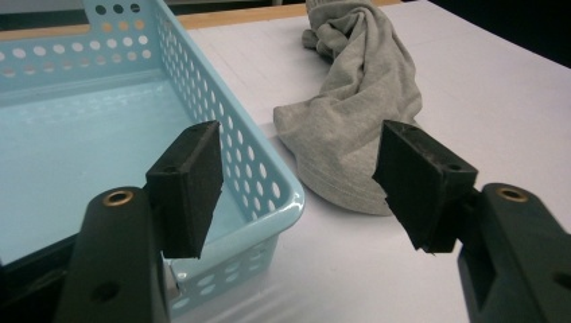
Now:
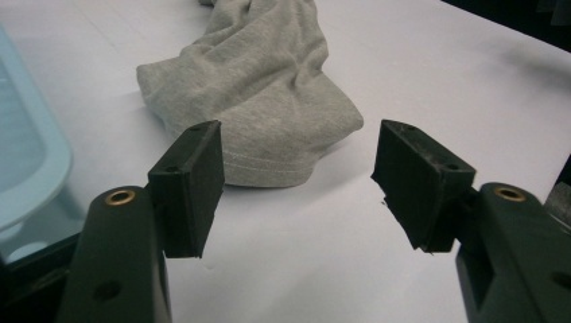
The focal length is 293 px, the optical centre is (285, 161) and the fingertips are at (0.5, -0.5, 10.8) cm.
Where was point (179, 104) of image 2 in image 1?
[315, 144]
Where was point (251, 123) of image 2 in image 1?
[369, 165]
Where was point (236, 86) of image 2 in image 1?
[360, 136]
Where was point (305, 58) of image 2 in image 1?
[404, 110]
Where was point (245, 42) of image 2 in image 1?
[366, 100]
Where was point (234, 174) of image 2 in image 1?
[352, 201]
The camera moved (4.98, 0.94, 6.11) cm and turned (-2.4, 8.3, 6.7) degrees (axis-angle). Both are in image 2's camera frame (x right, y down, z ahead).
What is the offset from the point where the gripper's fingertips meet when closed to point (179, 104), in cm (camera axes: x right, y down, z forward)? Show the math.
In image 1: (315, 144)
Lens distortion: small
With the camera's turn undone = (315, 144) rotated by (2.4, -8.3, -6.7) degrees = (270, 131)
Shift in x = 270 - 179 = 91 px
Pixels from centre = 270 - 285 = -15 px
Depth = (focal length * move right - pixels from centre * move ahead) / shift = (293 * 4.98 - (-15) * 6.11) / 91 = (1459.14 - (-91.65)) / 91 = 1550.79 / 91 = 17.0 cm
Right of the camera = (x - centre x) * depth / focal length = (179 - 285) * 17.0 / 293 = -6.2 cm
Down from the camera = (y - centre y) * depth / focal length = (104 - 161) * 17.0 / 293 = -3.3 cm
Offset = (right, down, depth) - fingertips = (-6.2, -3.3, 17.0) - (0.5, -0.5, 10.8) = (-6.7, -2.8, 6.2) cm
If I closed now, would that point be between the fingertips? no
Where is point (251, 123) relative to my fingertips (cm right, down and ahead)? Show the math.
In image 1: (369, 165)
Lens distortion: small
With the camera's turn undone = (369, 165) rotated by (2.4, -8.3, -6.7) degrees = (324, 146)
Shift in x = 324 - 251 = 73 px
Pixels from centre = 324 - 285 = 39 px
Depth = (focal length * move right - pixels from centre * move ahead) / shift = (293 * 4.98 - 39 * 6.11) / 73 = (1459.14 - 238.29) / 73 = 1220.85 / 73 = 16.7 cm
Right of the camera = (x - centre x) * depth / focal length = (251 - 285) * 16.7 / 293 = -1.9 cm
Down from the camera = (y - centre y) * depth / focal length = (123 - 161) * 16.7 / 293 = -2.2 cm
Offset = (right, down, depth) - fingertips = (-1.9, -2.2, 16.7) - (0.5, -0.5, 10.8) = (-2.4, -1.7, 5.9) cm
If I closed now, would that point be between the fingertips? no
